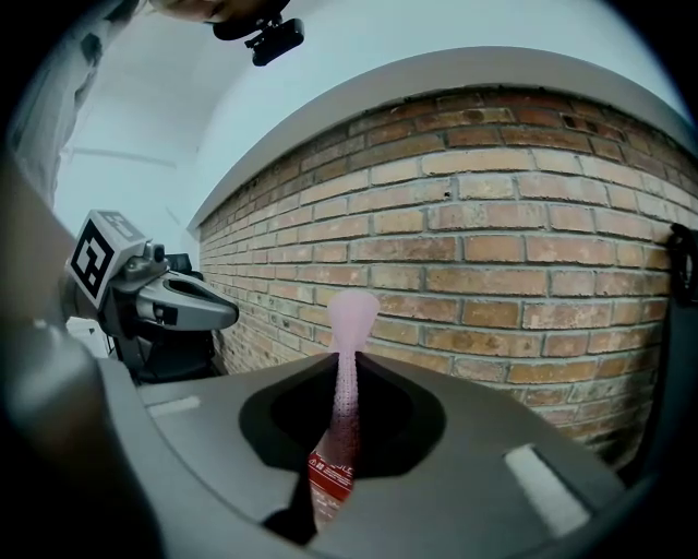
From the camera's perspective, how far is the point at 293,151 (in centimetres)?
49.6

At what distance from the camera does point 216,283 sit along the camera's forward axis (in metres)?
0.98

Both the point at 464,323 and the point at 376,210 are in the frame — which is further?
the point at 376,210

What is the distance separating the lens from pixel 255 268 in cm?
64.0

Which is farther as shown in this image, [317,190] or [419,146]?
[317,190]

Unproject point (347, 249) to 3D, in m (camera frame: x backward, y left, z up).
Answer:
(-0.400, 0.004, 0.060)

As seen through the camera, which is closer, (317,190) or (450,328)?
(450,328)

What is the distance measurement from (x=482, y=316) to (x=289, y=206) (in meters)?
0.60

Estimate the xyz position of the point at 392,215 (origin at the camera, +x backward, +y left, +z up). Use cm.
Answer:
(-33.6, -9.2, 12.5)

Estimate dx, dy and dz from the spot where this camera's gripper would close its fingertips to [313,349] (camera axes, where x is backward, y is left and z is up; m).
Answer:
(-0.368, 0.103, -0.181)

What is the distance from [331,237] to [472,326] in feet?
1.24

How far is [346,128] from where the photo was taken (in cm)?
38.1

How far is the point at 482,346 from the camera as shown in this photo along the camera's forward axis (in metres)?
0.25

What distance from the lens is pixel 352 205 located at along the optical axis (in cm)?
38.4

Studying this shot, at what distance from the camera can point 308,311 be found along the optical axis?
1.566ft

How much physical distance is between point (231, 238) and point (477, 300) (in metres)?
1.07

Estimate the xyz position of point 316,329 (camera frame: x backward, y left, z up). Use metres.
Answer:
(-0.463, 0.095, -0.161)

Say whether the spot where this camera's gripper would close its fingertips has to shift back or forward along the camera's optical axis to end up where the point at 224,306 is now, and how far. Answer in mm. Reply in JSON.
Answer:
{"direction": "forward", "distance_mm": 44}

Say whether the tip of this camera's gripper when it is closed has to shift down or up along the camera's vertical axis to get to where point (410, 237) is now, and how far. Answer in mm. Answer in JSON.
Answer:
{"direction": "up", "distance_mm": 127}

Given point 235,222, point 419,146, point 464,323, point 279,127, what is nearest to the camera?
point 464,323

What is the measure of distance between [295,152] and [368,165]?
0.32m

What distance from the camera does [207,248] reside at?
44.07 inches

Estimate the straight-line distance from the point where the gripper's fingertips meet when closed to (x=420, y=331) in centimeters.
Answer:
26.3

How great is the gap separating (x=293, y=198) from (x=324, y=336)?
0.44 meters

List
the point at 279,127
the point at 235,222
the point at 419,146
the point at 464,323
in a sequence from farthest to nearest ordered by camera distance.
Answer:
the point at 235,222
the point at 279,127
the point at 419,146
the point at 464,323

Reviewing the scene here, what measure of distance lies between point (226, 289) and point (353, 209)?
0.94 m

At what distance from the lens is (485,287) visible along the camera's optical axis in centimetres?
24.6
